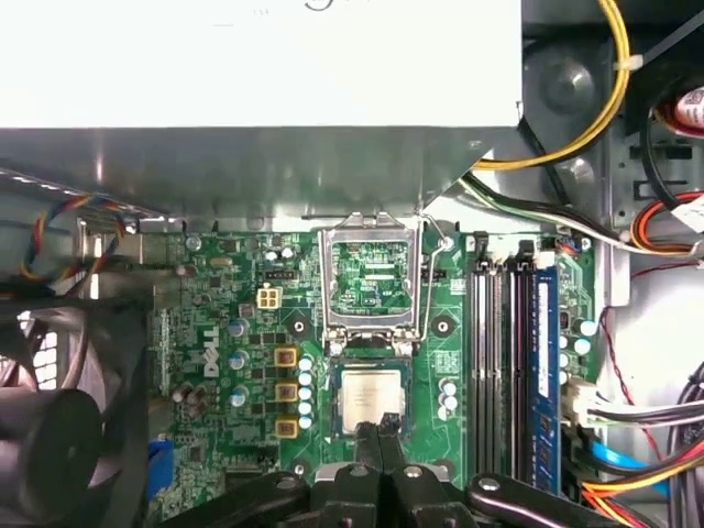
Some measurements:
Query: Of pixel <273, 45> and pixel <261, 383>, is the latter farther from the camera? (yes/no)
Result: Yes
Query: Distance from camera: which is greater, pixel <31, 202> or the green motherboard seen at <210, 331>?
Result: The green motherboard seen at <210, 331>
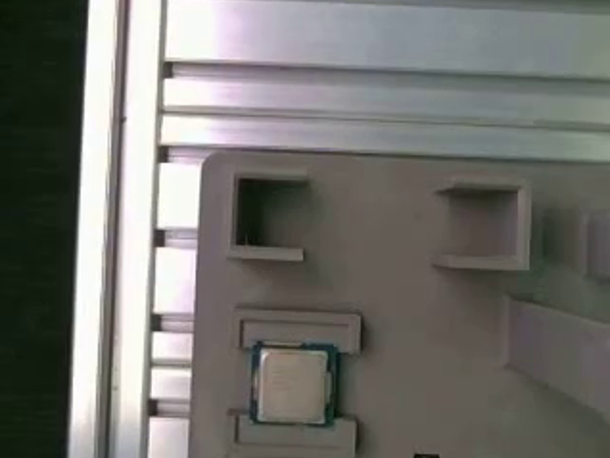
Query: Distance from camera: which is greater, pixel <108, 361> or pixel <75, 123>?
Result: Pixel <75, 123>
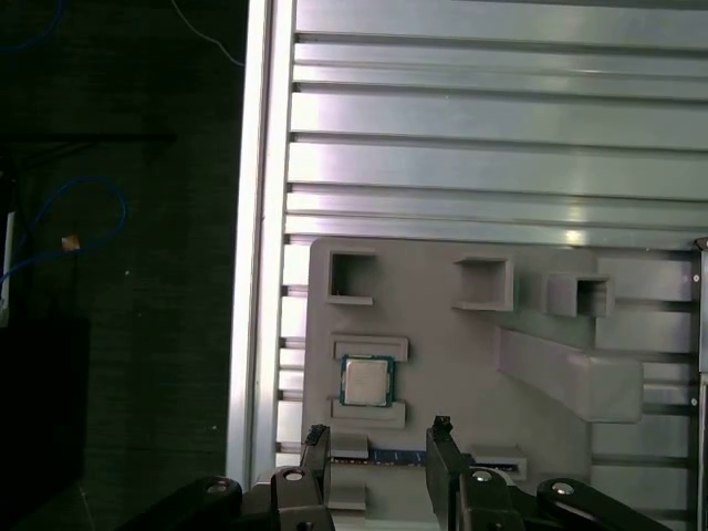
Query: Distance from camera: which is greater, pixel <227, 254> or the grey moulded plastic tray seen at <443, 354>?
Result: Pixel <227, 254>
